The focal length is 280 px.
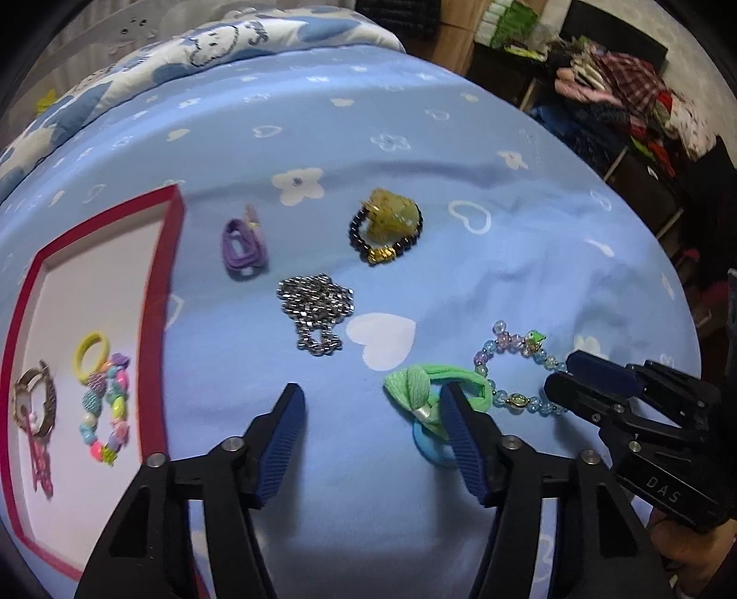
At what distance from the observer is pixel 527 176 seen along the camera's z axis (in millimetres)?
266

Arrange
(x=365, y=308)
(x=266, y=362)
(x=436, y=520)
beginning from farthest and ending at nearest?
(x=365, y=308)
(x=266, y=362)
(x=436, y=520)

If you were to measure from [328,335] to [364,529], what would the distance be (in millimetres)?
102

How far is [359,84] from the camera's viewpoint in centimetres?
38.7

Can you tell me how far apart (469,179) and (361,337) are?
0.669ft

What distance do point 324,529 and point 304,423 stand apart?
5.3 cm

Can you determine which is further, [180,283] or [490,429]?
[180,283]

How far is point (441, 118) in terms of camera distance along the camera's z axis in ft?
1.079

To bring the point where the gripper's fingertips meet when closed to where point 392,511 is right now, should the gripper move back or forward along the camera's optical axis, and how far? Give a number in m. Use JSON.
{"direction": "back", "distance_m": 0.021}

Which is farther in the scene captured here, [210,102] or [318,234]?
[210,102]

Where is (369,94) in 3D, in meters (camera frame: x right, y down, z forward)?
(-0.006, -0.363, 0.361)

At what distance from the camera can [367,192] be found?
221 millimetres

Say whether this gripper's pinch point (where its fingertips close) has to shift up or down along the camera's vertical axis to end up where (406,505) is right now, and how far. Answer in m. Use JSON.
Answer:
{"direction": "down", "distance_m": 0.054}

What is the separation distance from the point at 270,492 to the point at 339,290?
12.3 cm

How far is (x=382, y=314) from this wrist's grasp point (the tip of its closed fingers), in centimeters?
4.9

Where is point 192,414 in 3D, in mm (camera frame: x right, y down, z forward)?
(-94, 51, 121)

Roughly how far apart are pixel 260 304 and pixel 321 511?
4.68 inches

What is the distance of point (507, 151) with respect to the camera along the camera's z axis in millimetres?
290

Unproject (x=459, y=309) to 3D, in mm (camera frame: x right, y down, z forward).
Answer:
(53, -4, 168)

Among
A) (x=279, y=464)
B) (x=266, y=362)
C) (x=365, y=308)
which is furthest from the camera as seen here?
(x=365, y=308)

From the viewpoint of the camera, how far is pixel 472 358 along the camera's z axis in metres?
0.153

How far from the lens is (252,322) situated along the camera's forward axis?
6.06 inches

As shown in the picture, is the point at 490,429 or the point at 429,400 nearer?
the point at 490,429

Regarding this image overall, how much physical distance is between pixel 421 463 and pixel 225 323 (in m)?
0.131

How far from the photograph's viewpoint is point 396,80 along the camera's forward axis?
418mm

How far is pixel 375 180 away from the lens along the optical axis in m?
0.229

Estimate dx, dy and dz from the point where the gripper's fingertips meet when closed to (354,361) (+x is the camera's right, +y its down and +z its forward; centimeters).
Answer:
(-0.9, -1.2, 1.6)
